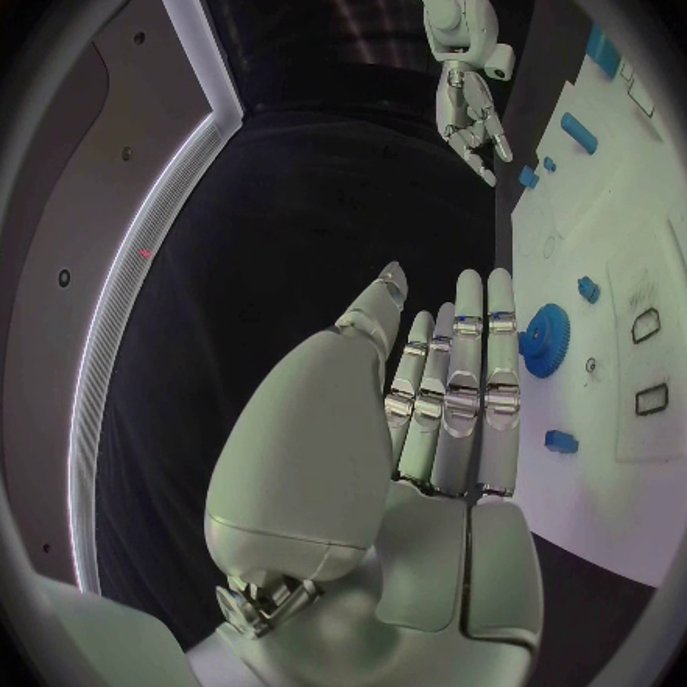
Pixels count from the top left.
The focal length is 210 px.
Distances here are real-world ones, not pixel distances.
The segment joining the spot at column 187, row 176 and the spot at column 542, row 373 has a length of 152.0 cm.
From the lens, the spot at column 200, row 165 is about 92.4 cm away.
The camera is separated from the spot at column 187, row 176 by 88.9 cm.
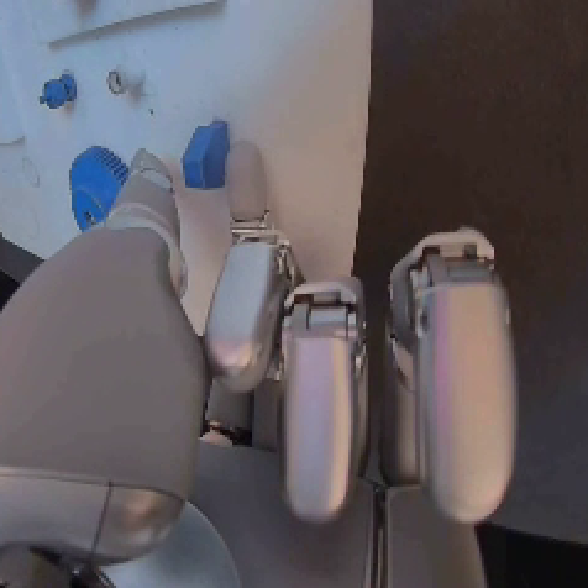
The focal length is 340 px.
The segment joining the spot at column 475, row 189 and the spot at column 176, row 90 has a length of 12.9 cm.
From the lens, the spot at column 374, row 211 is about 14.1 cm away.
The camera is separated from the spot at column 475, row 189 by 12.3 cm.
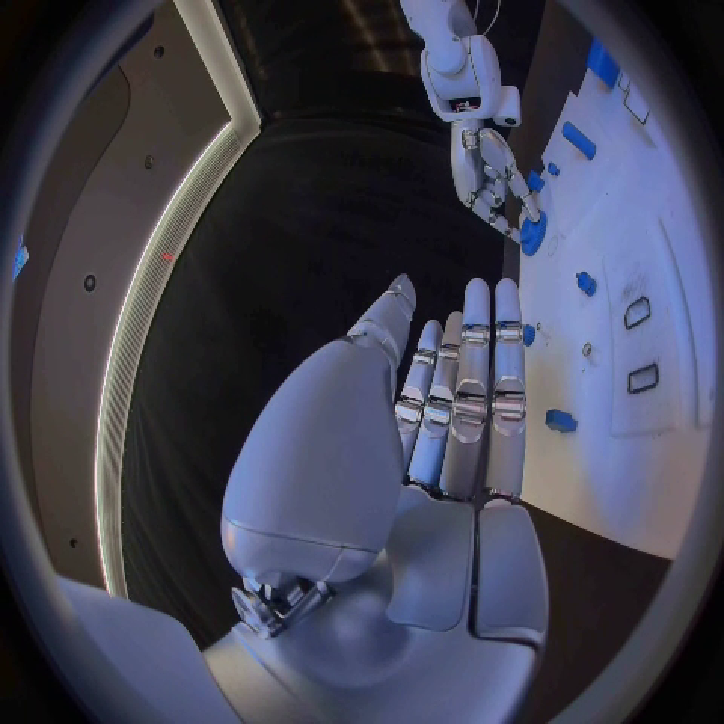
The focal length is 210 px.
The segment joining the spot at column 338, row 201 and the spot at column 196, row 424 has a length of 88.5 cm.
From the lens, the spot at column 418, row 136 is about 75.9 cm away.
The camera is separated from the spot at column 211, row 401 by 62.7 cm.
